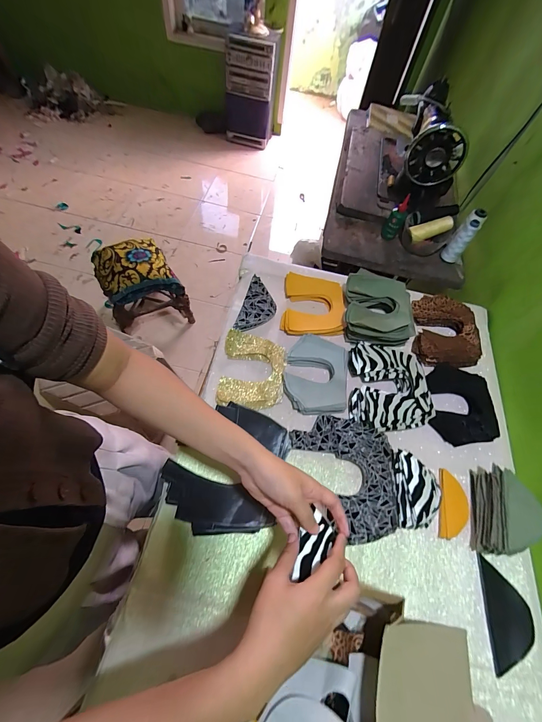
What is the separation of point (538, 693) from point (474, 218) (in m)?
0.868

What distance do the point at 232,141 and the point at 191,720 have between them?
2.706 meters

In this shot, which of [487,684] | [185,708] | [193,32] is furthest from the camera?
[193,32]

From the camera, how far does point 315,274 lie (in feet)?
2.384

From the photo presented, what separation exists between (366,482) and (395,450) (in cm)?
8.6

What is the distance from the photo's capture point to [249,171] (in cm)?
207.0

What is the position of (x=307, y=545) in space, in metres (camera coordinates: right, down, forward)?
(0.041, 0.208, 0.334)

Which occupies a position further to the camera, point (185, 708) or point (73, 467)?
point (73, 467)

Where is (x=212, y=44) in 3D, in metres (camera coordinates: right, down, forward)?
(-0.400, -2.151, 2.022)

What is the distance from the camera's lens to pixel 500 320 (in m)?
0.690

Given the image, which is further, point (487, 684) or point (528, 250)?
point (528, 250)

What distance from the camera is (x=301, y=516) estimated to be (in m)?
0.327

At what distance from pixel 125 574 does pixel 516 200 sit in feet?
3.711

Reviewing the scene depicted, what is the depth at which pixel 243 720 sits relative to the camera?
23.8cm

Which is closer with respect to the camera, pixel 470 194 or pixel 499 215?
pixel 499 215

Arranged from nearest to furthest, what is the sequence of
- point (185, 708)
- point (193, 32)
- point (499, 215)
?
point (185, 708) < point (499, 215) < point (193, 32)

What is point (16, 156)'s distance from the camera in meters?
1.898

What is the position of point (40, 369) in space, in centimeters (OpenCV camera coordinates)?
(-21.0, 0.8, 27.2)

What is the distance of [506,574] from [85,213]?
7.483ft

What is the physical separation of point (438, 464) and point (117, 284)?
116.4cm

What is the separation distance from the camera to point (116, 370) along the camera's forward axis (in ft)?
1.069

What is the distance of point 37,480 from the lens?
24.2cm

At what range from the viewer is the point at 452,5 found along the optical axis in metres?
1.493
